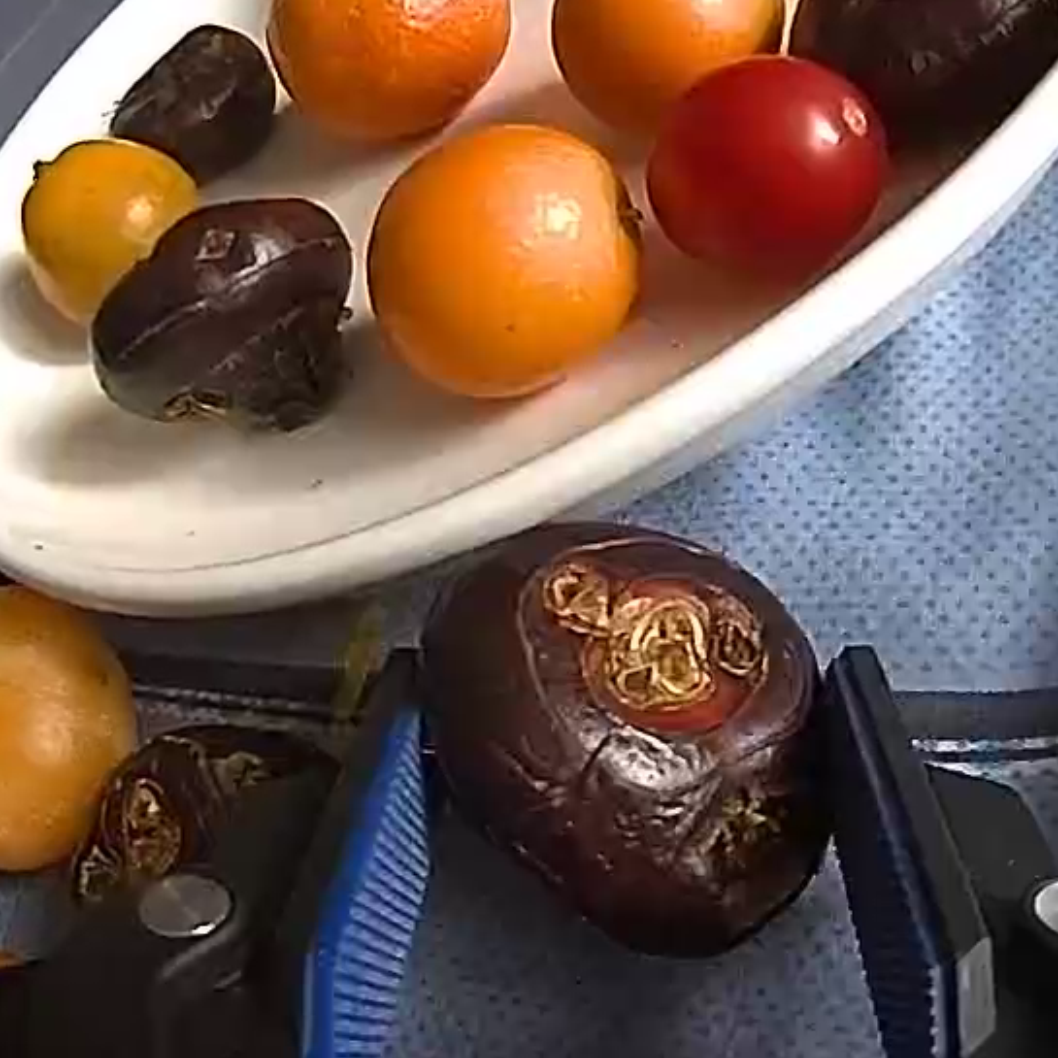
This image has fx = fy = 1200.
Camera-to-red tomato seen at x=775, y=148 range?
14.4 cm
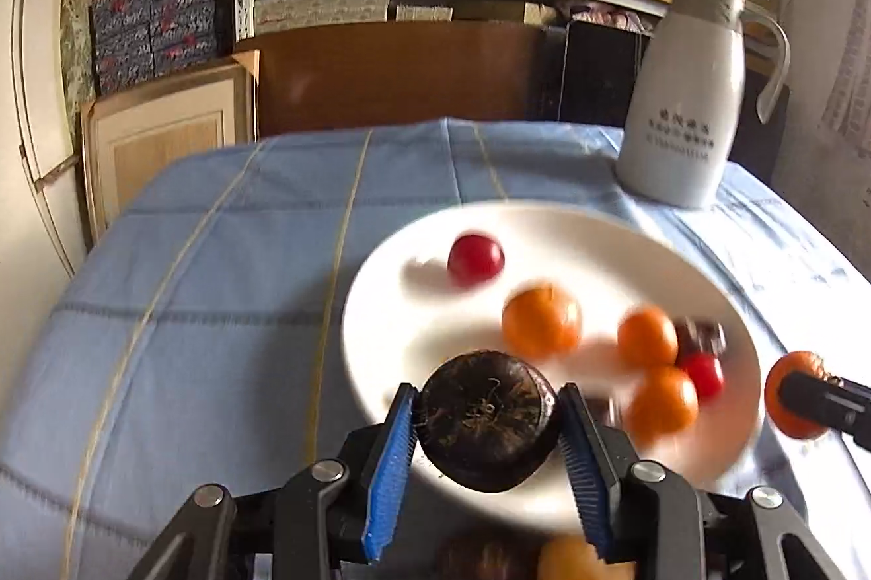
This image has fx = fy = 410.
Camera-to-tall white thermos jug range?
39.5 cm
